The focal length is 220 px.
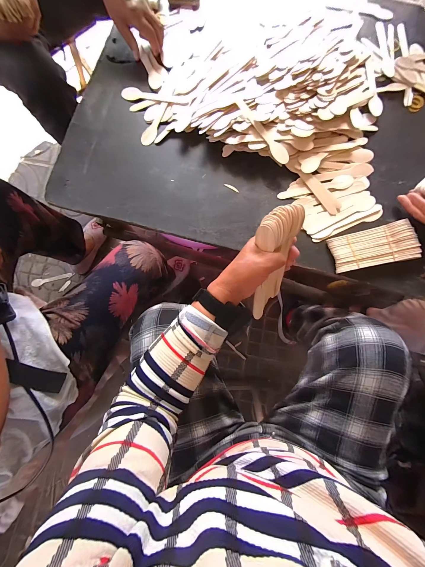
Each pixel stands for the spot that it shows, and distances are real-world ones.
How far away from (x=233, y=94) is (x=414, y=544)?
0.638 meters

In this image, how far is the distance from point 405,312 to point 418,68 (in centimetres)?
54.4

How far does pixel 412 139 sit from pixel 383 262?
298 mm

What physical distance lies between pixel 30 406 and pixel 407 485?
109.5cm

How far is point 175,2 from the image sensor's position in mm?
521

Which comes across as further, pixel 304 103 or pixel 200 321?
pixel 304 103

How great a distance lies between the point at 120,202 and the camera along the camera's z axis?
46.1cm

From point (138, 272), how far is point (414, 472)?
106.5 centimetres

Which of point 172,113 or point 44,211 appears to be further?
point 44,211

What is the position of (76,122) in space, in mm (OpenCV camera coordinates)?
(-292, -345, 477)

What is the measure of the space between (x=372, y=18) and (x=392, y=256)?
1.855ft

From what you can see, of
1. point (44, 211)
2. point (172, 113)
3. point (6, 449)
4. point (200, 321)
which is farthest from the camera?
point (44, 211)

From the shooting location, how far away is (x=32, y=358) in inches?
14.49

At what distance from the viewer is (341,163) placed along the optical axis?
458 mm

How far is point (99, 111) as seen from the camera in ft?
1.599

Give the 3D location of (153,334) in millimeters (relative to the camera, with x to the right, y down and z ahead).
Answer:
(-94, 80, 350)

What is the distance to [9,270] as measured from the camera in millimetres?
501

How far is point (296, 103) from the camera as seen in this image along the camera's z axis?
1.424 ft

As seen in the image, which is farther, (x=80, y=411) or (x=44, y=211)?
(x=44, y=211)

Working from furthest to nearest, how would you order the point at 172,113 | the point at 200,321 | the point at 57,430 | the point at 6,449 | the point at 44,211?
the point at 44,211, the point at 172,113, the point at 57,430, the point at 6,449, the point at 200,321

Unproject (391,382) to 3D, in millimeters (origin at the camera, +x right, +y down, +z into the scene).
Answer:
(277, 154, 344)

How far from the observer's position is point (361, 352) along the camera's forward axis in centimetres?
36.4

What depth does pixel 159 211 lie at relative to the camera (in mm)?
453
